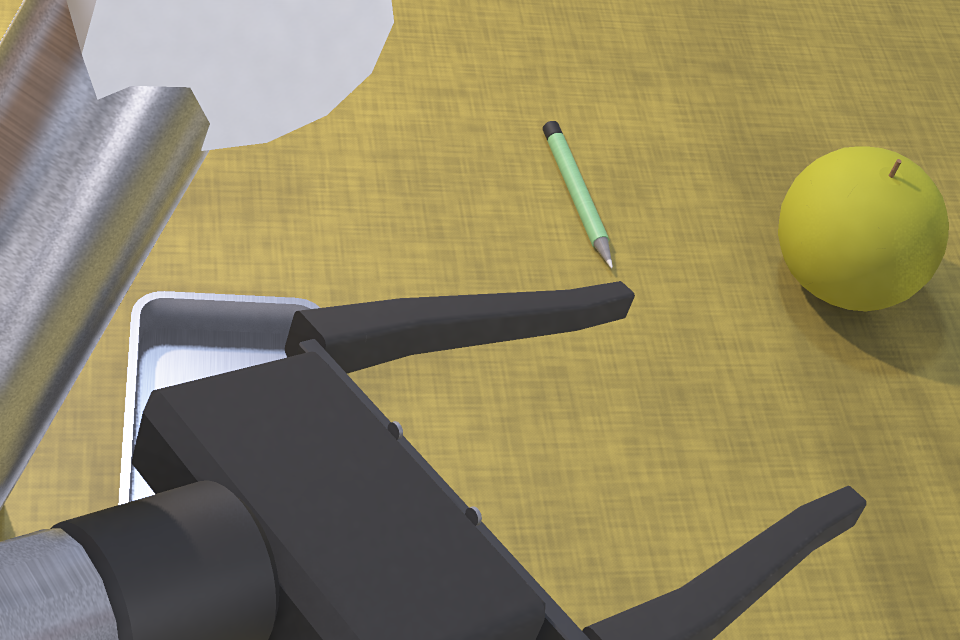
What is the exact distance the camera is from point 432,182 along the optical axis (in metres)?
0.813

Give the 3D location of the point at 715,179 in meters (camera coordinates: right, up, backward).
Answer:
(0.125, 0.075, -0.852)

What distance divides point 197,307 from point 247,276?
0.046 meters

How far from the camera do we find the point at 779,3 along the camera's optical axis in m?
0.958

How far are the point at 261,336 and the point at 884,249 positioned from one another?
293 millimetres

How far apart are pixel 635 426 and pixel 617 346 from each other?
0.152 ft

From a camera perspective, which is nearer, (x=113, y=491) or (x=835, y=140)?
(x=113, y=491)

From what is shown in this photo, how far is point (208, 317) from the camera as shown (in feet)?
2.358

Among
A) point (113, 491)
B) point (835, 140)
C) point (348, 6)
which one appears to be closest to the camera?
point (348, 6)

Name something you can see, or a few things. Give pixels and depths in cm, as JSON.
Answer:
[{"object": "pen", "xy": [578, 190], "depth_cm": 81.6}]

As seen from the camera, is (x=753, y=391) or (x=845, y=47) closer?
(x=753, y=391)

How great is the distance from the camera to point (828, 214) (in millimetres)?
761

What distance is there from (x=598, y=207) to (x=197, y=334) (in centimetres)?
22.2

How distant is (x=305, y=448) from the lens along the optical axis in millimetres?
400

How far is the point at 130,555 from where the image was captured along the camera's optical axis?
1.131 feet

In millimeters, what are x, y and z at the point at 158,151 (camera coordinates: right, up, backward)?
(-56, 29, -280)

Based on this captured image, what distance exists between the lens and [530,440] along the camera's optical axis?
0.724 m

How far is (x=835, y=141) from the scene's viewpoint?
88.9cm
